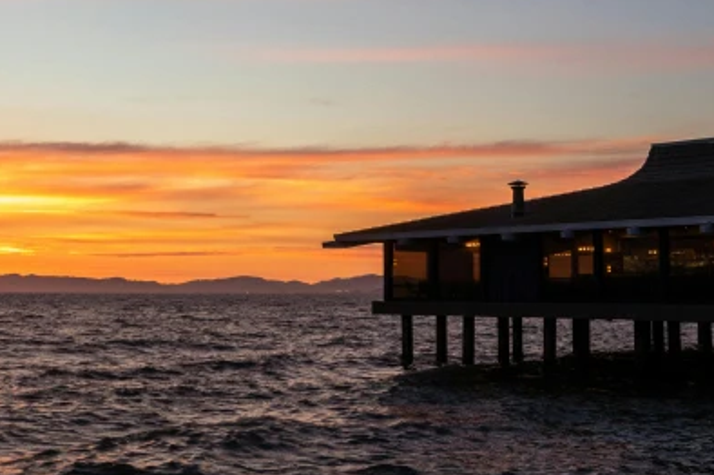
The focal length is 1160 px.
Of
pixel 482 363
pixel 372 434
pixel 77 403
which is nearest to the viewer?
pixel 372 434

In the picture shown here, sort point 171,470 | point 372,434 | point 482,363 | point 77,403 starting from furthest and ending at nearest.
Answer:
point 482,363, point 77,403, point 372,434, point 171,470

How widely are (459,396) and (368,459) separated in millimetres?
12614

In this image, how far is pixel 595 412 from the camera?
105 ft

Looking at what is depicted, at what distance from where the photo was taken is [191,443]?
26571 mm

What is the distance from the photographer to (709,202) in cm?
3724

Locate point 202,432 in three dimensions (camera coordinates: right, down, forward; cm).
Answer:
(-382, 480, 2840)

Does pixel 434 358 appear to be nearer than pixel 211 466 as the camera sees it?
No

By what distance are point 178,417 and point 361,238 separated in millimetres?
14767

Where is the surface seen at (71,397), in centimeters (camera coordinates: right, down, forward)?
(-954, 538, 3814)

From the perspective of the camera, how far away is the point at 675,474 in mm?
21925

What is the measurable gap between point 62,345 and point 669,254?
143 feet

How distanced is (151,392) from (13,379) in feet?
27.4

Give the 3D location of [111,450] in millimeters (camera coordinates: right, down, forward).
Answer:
(-5406, 4699, 25216)

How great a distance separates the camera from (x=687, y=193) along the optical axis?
40.6m

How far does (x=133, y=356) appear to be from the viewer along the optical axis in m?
60.9

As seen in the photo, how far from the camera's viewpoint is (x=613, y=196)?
42.7 meters

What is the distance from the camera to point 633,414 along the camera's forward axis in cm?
3159

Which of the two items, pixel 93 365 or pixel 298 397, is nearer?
pixel 298 397

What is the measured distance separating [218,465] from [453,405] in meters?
11.9

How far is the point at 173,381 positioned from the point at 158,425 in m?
14.6

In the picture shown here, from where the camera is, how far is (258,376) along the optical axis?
4716cm

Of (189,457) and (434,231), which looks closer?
(189,457)
